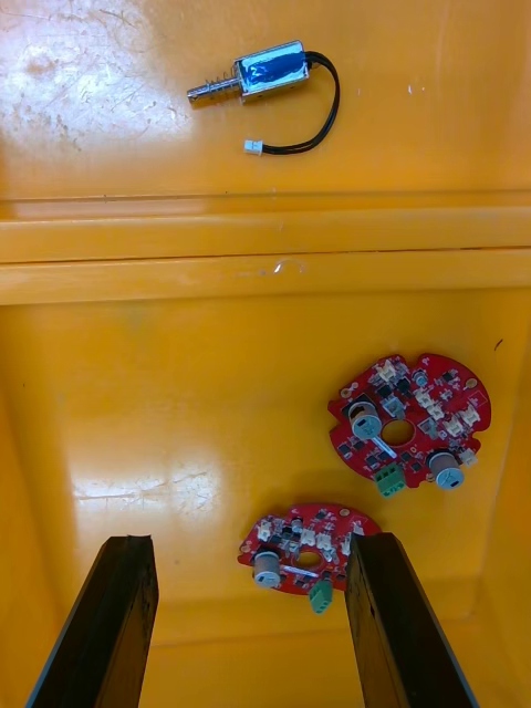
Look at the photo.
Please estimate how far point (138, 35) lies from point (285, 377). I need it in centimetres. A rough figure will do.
18 cm or so.

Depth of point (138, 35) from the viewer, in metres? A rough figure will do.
Around 0.19 m.

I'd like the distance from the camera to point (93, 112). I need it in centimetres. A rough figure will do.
20 cm.

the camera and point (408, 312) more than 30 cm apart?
no

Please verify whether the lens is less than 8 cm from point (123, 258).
no

